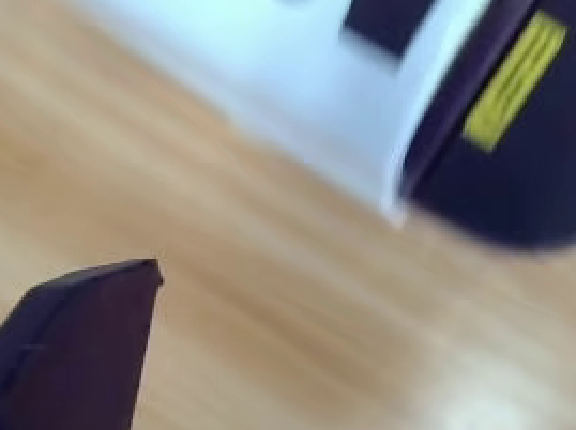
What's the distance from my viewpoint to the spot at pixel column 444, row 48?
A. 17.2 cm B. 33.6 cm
A
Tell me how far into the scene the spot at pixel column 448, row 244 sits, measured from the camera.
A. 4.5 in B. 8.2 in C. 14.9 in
C
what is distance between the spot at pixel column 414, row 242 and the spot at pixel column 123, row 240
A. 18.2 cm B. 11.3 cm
A
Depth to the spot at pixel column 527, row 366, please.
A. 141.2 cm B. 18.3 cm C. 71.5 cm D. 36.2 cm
D
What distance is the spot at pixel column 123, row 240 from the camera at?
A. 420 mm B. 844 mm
A
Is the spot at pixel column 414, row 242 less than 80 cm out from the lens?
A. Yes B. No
A
